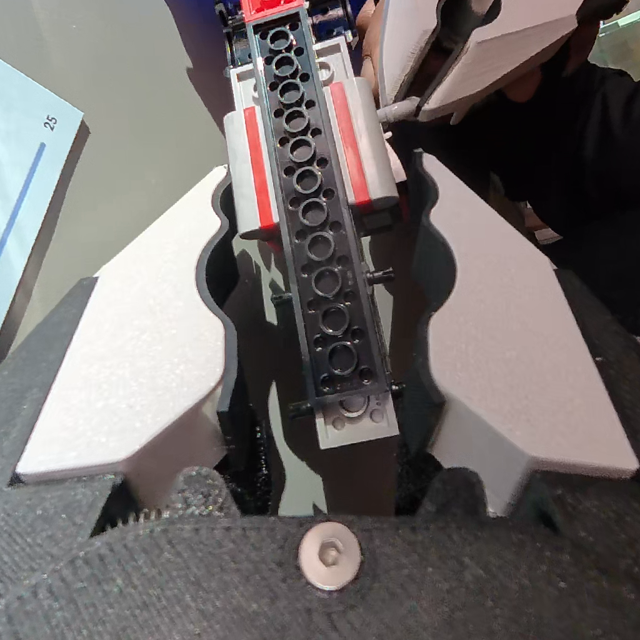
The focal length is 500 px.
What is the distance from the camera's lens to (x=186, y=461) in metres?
0.07

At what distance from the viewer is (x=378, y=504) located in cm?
21.7

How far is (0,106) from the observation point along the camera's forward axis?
0.346 ft

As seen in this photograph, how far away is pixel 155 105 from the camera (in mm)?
143

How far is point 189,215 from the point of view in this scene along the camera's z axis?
10.6 centimetres

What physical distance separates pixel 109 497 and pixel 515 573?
0.148ft

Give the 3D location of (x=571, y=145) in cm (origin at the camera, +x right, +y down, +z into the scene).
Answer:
(20.2, -14.2, 37.8)

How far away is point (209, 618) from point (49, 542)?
2.1cm

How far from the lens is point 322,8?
12.0 centimetres

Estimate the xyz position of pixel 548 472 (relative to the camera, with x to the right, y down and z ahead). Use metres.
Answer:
(0.028, 0.017, 0.067)

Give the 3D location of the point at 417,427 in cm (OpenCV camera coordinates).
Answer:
(1.5, 1.5, 8.3)

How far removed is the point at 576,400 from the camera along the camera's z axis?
0.07 metres

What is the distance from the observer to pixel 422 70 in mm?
133

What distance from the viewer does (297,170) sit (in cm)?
11.4
